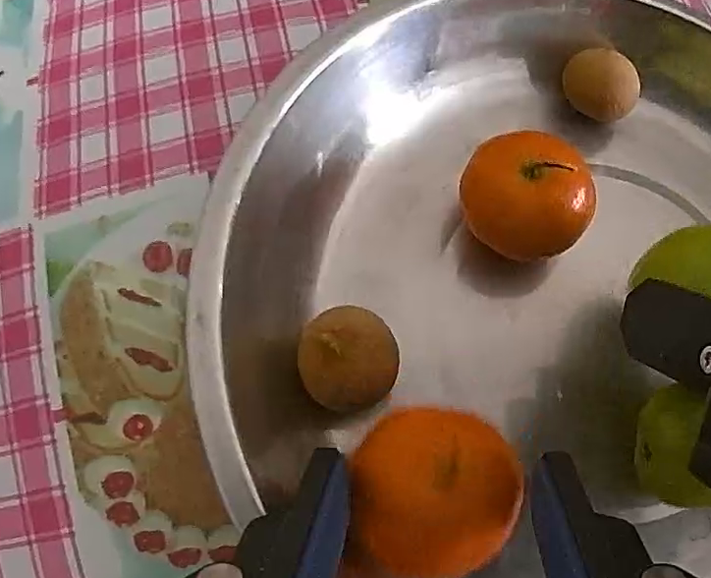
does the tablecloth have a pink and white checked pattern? yes, it does
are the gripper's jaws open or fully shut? open, around an orange fruit
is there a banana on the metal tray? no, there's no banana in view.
How do pixel (45, 95) and the blurred tangerine at (434, 491) compare, which is closer to the camera? blurred tangerine at (434, 491)
